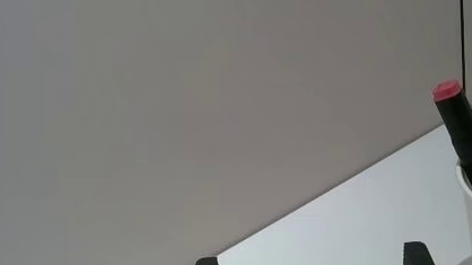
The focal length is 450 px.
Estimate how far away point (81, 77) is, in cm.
27.9
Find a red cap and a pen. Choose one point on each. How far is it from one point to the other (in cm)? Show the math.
Red cap: at (448, 89), depth ≈ 21.9 cm
Pen: at (471, 146), depth ≈ 23.0 cm
Offset across the image ≈ 3.2 cm
Depth offset = 23.0 − 21.9 = 1.1 cm
Distance = √(offset across the image² + depth offset²) = √(3.2² + 1.1²) = 3.4 cm
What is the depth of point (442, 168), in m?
0.433
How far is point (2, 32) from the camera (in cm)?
24.9
